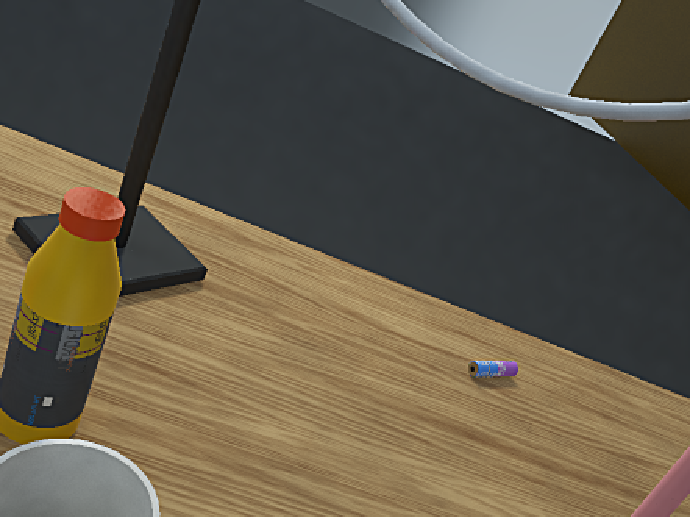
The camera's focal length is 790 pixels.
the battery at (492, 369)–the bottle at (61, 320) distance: 40.7 cm
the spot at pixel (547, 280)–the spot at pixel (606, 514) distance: 221.8 cm
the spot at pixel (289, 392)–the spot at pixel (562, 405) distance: 28.1 cm
